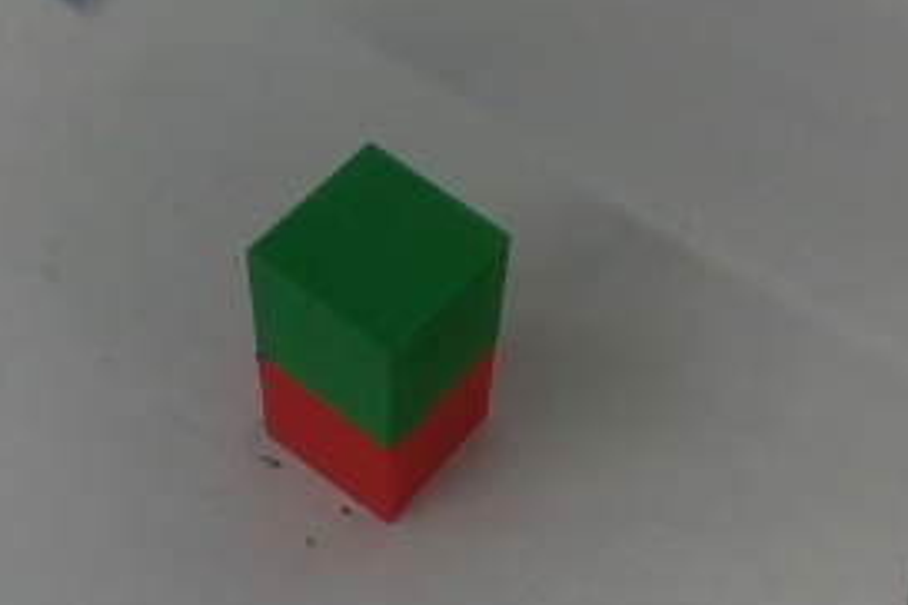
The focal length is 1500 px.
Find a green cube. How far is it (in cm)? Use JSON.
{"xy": [377, 270], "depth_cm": 38.7}
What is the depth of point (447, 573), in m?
0.450
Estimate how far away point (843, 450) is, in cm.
48.1
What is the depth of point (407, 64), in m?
0.579
